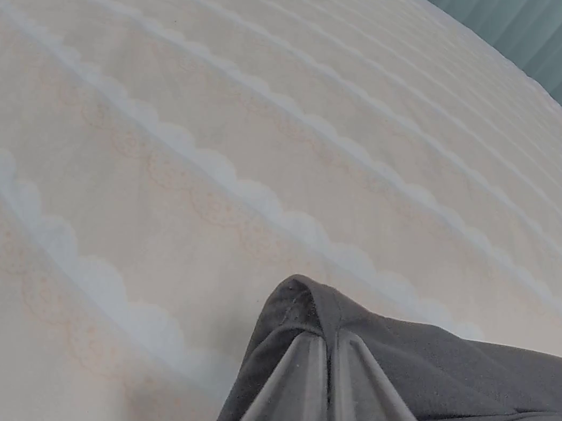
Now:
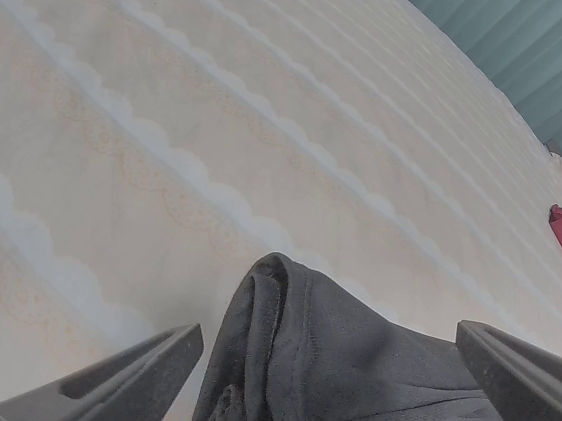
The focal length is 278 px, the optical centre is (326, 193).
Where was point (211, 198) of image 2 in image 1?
[239, 194]
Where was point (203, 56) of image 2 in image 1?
[225, 64]
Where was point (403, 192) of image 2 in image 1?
[443, 182]
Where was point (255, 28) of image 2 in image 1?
[275, 35]
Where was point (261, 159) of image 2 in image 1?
[290, 155]
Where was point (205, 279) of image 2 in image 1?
[234, 276]
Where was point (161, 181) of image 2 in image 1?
[188, 180]
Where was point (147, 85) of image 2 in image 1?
[172, 93]
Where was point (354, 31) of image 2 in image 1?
[375, 31]
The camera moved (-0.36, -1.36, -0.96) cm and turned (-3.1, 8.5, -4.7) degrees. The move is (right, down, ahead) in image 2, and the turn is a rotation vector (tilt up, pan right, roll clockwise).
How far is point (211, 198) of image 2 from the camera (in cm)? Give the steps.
In image 1: (239, 194)
Lens distortion: small
Without the rotation = (239, 194) rotated by (3.1, -8.5, 4.7) degrees = (192, 169)
Disparity in y = 169 - 198 = -29 px
Pixels from centre = 169 - 193 = -24 px
Depth = (focal length * move down - pixels from centre * move ahead) / disparity = (278 * (-1.36) - (-24) * (-0.96)) / (-29) = (-378.08 - 23.04) / (-29) = -401.12 / (-29) = 13.8 cm
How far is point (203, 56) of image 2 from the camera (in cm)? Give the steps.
In image 1: (225, 64)
Lens distortion: too large to triangulate
Depth: about 18.4 cm
